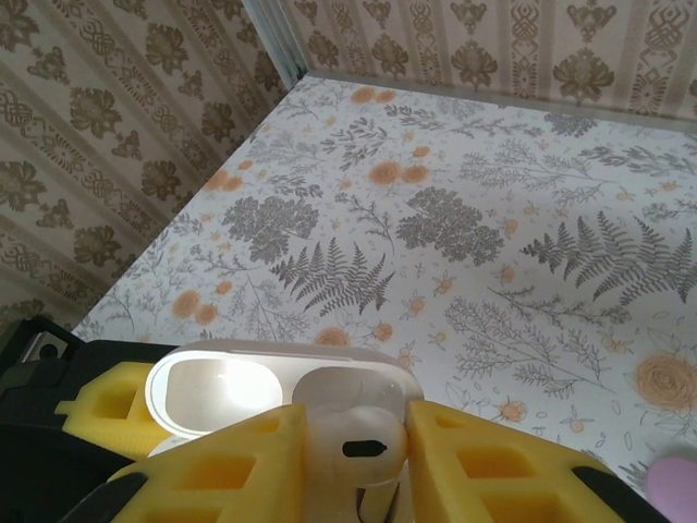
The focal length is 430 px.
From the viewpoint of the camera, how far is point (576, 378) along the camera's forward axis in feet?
1.152

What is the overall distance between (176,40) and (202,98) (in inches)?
3.59

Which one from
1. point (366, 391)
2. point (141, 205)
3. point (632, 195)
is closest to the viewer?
point (366, 391)

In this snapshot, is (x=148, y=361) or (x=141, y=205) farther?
(x=141, y=205)

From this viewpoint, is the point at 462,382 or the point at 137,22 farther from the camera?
the point at 137,22

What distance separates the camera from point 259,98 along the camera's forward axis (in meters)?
0.785

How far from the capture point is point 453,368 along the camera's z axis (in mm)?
389

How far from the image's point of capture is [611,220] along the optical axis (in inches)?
16.42

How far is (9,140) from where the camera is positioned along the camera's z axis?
1.717ft

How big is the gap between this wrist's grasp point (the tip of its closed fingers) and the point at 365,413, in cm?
1.1

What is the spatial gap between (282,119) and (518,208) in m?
0.420

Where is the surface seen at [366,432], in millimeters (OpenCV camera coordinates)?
(3, 33, 82)

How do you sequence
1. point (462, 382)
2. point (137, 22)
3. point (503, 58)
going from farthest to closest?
point (137, 22), point (503, 58), point (462, 382)

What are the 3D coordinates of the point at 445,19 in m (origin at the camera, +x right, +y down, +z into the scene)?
(0.123, -0.317, 0.552)

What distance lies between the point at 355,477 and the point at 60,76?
2.152 feet

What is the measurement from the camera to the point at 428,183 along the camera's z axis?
0.520 metres

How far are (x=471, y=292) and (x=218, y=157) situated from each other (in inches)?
21.12

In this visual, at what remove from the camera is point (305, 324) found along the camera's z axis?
468 mm

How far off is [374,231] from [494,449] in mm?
442

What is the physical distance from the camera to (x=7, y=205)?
0.544m

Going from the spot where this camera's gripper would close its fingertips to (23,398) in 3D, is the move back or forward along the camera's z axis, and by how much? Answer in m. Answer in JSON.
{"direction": "forward", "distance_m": 0.017}

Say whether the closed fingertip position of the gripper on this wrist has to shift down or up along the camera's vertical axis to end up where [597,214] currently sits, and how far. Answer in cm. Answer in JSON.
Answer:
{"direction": "up", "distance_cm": 8.3}

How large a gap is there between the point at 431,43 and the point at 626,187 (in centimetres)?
33.1

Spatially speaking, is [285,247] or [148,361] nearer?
[148,361]

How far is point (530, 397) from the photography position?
13.97 inches

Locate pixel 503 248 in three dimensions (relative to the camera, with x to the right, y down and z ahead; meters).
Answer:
(0.157, -0.013, 0.439)

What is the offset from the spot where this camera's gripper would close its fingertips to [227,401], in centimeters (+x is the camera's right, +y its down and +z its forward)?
(-2.9, -0.5, 0.0)
